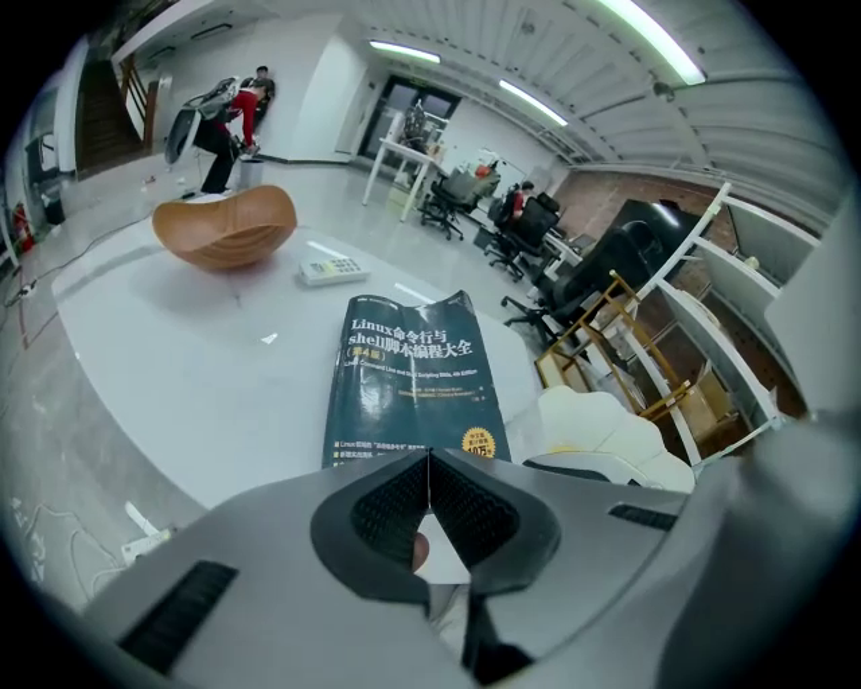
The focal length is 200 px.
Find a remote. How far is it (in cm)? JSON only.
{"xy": [330, 272], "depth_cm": 30.1}
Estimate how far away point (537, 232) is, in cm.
233.2
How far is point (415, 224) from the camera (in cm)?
223.7
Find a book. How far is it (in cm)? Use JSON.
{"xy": [410, 382], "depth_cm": 21.3}
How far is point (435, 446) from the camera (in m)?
0.180
